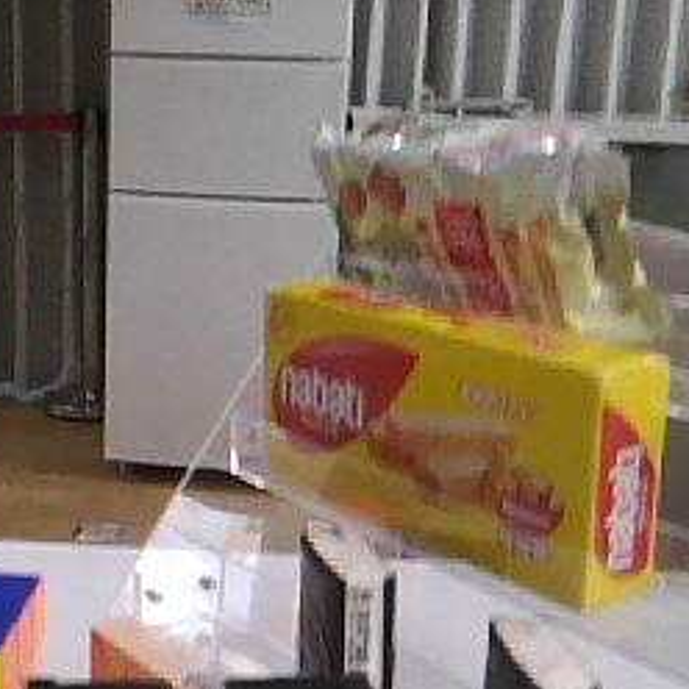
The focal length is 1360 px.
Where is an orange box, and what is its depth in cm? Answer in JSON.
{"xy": [498, 440], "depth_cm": 52.1}
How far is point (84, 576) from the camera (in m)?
0.909
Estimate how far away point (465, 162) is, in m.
0.552
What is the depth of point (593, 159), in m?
0.527
